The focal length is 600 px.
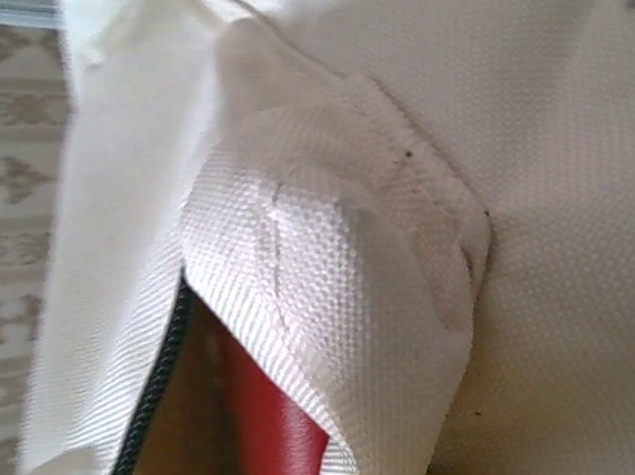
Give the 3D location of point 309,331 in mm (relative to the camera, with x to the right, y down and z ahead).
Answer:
(-1, 11, 68)

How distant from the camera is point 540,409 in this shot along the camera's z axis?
0.244 feet

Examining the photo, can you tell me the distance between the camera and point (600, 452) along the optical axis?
0.232ft

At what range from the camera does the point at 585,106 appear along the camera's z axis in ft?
0.239

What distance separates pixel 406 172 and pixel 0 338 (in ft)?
2.119

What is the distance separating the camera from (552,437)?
75 mm

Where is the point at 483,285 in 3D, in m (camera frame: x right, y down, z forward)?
(0.022, 0.006, 0.078)

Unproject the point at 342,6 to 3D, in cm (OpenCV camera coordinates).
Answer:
(0.5, -4.1, 11.1)

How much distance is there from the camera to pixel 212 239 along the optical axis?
0.264ft

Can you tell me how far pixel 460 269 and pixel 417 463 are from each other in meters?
0.025

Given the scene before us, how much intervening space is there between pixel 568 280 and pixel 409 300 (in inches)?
0.77

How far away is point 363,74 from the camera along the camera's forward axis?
4.03 inches

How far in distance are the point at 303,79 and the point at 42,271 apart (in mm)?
608

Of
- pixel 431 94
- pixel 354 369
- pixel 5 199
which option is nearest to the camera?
pixel 354 369

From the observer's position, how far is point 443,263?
0.077 m

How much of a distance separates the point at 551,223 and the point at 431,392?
25 mm

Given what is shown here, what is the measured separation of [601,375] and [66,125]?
2.242 feet

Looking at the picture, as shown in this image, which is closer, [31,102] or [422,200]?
[422,200]

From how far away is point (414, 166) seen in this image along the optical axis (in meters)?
0.085

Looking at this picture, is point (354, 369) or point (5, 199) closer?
point (354, 369)

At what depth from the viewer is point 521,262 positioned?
0.074 metres

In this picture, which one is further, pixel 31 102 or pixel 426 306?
pixel 31 102

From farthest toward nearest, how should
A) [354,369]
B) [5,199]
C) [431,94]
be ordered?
[5,199], [431,94], [354,369]
